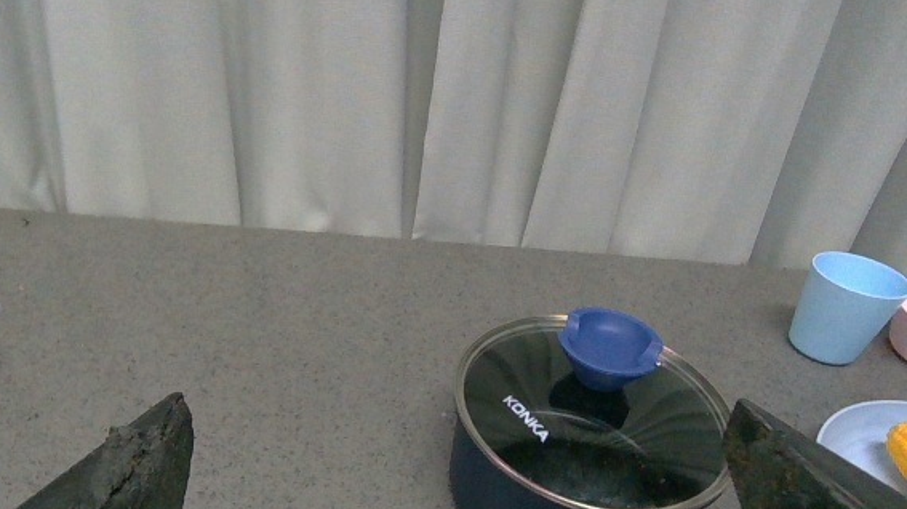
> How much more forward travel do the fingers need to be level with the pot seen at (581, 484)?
0.163 meters
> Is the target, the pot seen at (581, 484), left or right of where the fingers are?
right
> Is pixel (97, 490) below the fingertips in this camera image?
yes
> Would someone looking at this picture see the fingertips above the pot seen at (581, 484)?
yes
